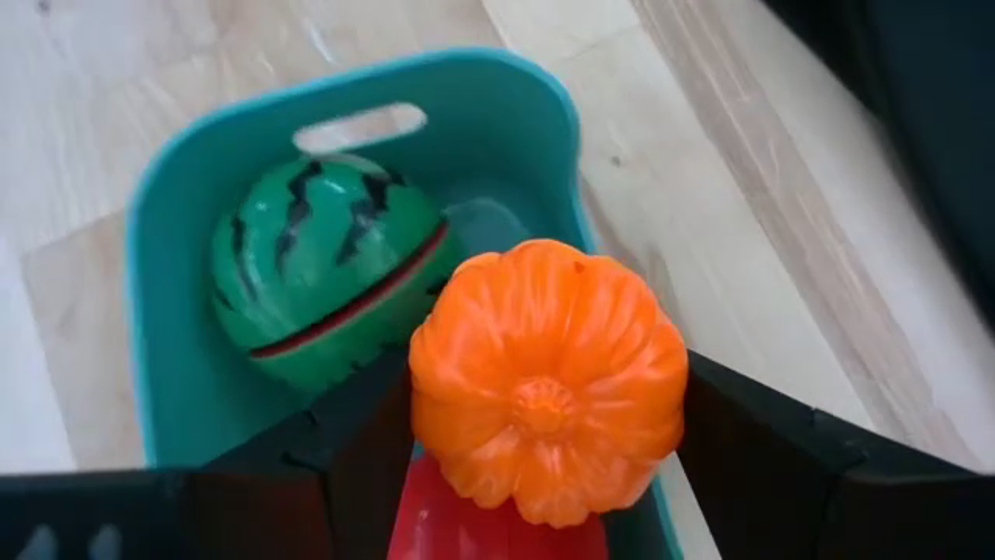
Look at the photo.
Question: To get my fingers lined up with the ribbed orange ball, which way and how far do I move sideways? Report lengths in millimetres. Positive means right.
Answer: -3

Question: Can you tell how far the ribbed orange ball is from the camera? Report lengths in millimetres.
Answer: 85

